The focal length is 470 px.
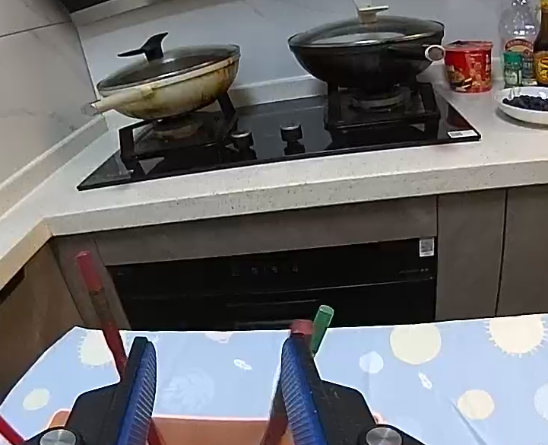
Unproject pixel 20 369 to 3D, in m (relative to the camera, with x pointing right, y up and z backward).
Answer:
(-0.423, -0.249, -0.687)

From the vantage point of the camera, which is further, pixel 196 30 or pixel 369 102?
pixel 196 30

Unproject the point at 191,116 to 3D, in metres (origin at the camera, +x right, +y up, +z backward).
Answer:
(-0.183, 0.242, -1.041)

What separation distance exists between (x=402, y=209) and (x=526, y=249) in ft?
0.795

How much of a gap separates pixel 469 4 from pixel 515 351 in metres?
0.993

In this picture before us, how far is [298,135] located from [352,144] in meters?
0.098

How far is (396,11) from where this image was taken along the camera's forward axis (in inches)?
43.41

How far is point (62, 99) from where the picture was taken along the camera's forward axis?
1.113 m

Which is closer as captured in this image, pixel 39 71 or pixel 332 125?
pixel 332 125

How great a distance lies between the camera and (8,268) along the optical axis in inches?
26.71

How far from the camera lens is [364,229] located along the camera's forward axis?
74.9 cm

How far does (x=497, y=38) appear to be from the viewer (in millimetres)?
1096

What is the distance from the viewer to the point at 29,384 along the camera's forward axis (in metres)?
0.471

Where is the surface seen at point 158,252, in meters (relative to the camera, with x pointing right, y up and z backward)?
(-0.202, -0.053, -0.810)

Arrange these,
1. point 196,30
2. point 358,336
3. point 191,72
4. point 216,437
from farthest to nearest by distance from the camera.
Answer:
point 196,30 > point 191,72 > point 358,336 > point 216,437

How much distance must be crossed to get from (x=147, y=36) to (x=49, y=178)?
1.603 feet

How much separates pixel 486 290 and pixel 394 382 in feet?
1.503

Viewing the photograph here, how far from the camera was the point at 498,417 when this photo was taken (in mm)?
352

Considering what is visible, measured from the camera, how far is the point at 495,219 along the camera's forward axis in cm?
71.4

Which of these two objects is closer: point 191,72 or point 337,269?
point 337,269

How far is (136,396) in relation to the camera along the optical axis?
0.311ft

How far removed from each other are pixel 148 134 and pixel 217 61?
0.825 feet

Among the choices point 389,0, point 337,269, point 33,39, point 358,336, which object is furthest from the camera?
point 389,0
